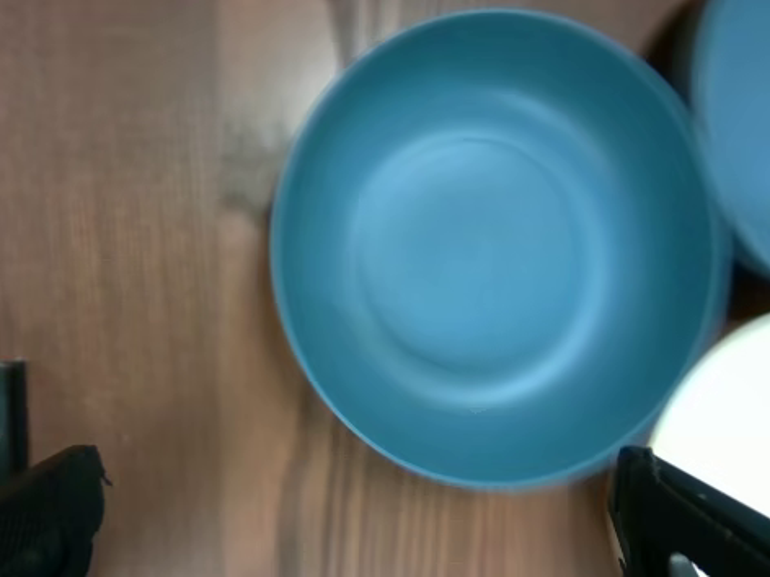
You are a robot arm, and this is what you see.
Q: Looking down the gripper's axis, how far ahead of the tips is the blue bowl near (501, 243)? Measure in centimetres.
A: It's 18.0 centimetres.
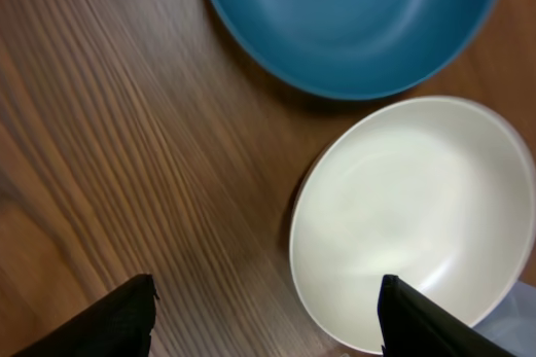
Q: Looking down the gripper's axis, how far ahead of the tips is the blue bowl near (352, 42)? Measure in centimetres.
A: It's 20.2 centimetres.
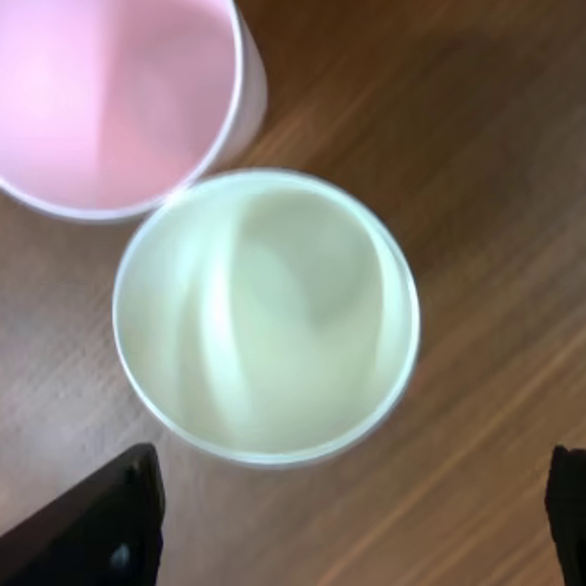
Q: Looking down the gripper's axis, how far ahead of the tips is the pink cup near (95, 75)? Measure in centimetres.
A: It's 13.7 centimetres.
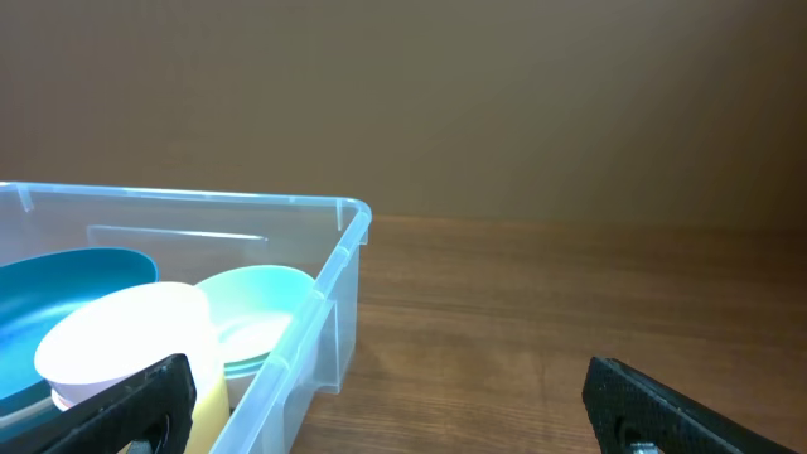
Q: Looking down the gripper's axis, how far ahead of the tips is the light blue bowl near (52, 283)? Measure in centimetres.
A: It's 24.5 centimetres.
